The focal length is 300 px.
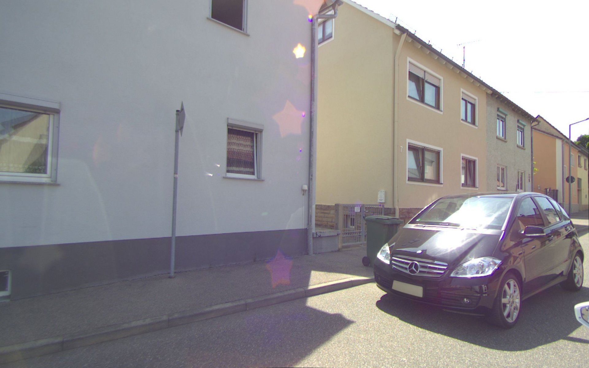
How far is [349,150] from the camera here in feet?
36.9

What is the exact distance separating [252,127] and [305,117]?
4.84 feet

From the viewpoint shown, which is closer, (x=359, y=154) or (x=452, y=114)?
(x=359, y=154)

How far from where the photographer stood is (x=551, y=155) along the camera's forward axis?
25.9m

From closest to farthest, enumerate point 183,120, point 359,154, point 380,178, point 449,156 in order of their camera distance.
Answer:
point 183,120 → point 380,178 → point 359,154 → point 449,156

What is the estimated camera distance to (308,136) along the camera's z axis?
7.56 meters

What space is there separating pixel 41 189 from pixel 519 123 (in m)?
23.8

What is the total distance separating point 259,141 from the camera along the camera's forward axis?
675 cm

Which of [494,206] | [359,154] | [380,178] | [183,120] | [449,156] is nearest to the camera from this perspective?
[183,120]

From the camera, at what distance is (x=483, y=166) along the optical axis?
15188 millimetres

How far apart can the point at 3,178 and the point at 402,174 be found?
9867 mm

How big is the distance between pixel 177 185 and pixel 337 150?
7.37 m

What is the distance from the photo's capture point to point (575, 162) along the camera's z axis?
102ft

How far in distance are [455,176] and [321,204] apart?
6.09 metres

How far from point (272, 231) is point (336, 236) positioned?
215 centimetres

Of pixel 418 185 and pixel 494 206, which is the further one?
pixel 418 185

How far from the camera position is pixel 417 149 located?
1183 centimetres

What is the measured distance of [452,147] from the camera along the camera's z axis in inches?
509

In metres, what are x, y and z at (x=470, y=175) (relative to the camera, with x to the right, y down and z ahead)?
(8.37, -0.49, 14.53)

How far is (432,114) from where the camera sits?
38.9ft

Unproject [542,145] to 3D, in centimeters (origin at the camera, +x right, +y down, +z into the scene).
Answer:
(2142, -343, 2631)

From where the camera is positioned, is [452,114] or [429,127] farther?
[452,114]

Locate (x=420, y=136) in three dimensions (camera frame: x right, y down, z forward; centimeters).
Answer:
(461, -179, 1125)
